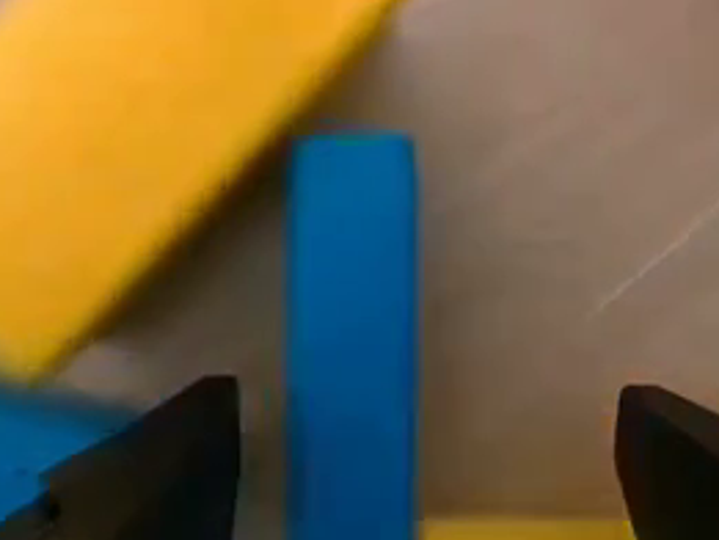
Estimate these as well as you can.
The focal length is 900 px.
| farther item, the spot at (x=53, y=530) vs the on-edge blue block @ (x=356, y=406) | The on-edge blue block @ (x=356, y=406) |
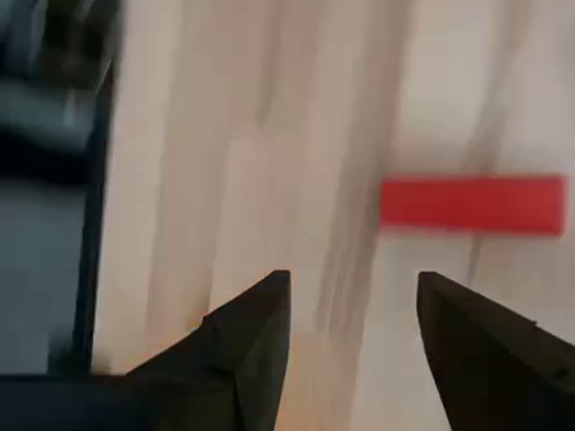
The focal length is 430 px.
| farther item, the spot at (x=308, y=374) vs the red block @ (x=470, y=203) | The spot at (x=308, y=374) |
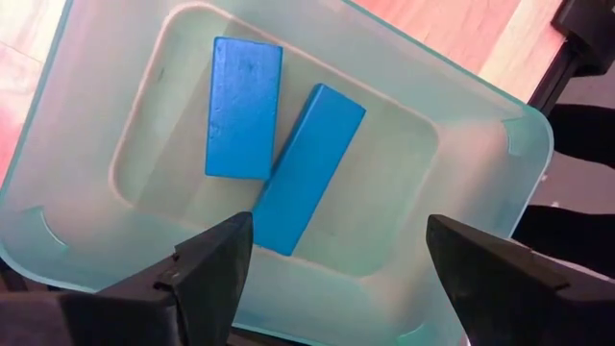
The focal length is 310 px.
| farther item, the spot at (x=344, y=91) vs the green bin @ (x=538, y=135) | The spot at (x=344, y=91) |
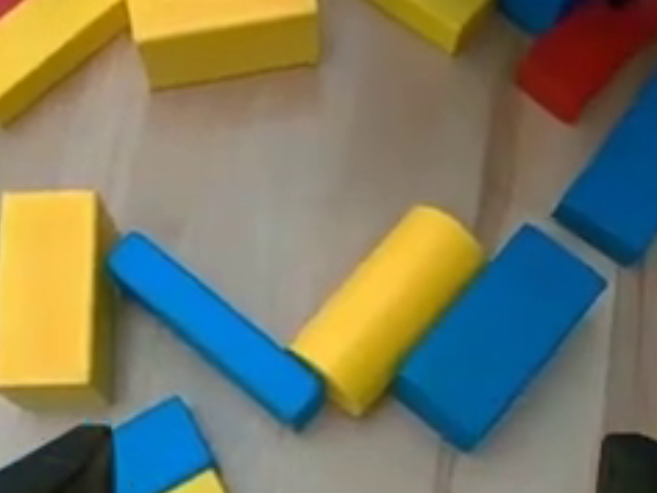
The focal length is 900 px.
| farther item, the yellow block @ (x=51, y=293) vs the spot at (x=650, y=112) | The spot at (x=650, y=112) |
